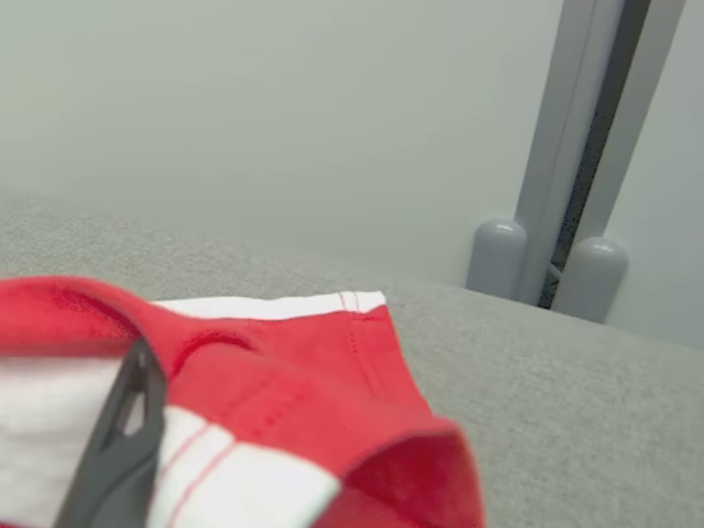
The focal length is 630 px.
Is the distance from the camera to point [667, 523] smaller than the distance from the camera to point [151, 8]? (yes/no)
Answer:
yes
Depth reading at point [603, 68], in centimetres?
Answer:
The camera is 48.4 centimeters from point [603, 68].
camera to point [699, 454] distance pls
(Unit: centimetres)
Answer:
The camera is 23.7 centimeters from point [699, 454].
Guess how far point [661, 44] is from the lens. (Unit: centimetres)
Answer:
The camera is 46.2 centimeters from point [661, 44].
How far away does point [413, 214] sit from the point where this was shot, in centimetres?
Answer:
I'd say 58.6 centimeters.
